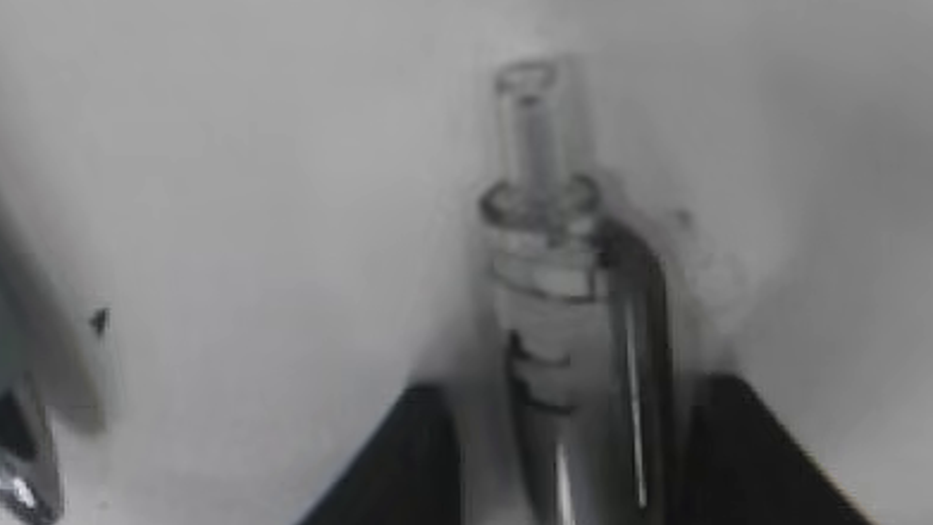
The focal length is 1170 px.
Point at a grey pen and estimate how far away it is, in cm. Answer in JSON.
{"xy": [578, 309], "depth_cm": 10.6}
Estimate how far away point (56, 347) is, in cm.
11.3
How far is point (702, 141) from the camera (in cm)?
10.5
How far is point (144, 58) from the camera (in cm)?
10.1
